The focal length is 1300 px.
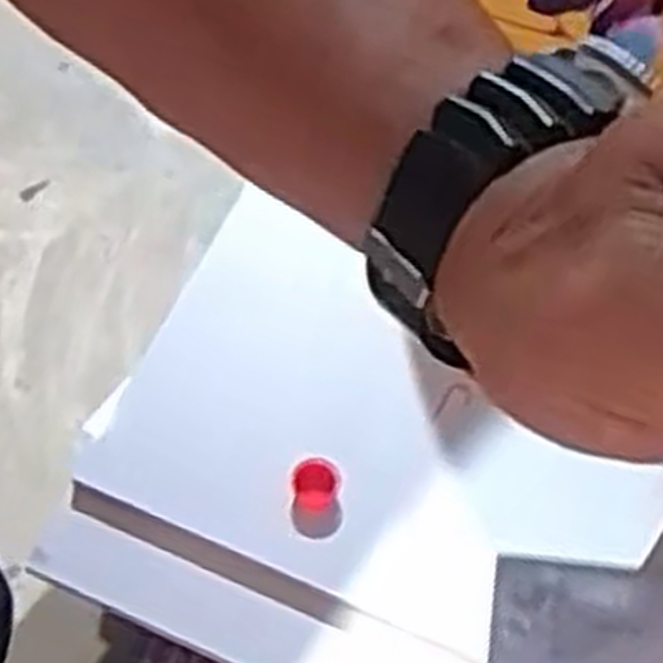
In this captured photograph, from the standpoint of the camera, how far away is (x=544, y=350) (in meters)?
0.193

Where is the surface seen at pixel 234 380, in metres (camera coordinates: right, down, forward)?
(-0.095, 0.048, 1.277)

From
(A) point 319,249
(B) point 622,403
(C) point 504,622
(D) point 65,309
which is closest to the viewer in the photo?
(B) point 622,403

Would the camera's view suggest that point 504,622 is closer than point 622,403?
No

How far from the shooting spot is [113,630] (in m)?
1.336

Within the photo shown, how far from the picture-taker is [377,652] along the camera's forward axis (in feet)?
3.720

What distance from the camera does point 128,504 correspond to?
120.3 centimetres

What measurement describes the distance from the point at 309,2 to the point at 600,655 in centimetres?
14.7

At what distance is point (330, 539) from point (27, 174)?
716mm

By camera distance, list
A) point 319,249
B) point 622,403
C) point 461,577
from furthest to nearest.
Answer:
point 319,249 → point 461,577 → point 622,403

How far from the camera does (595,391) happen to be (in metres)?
0.187

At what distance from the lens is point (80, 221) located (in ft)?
5.299

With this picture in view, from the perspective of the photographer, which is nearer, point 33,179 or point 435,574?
point 435,574

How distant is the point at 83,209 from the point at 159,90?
1.320 meters

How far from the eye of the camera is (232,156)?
322 millimetres

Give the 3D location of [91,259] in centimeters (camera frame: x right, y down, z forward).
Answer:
(-29.3, -8.7, 159.5)

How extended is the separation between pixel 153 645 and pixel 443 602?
35.0 cm

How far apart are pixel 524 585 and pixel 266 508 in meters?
0.966

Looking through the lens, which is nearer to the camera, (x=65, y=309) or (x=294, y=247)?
(x=294, y=247)

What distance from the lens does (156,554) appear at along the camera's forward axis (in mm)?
1180

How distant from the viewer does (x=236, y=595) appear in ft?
3.829

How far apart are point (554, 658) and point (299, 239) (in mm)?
1111

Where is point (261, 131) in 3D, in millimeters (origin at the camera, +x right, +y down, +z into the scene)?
(-16, -45, 297)
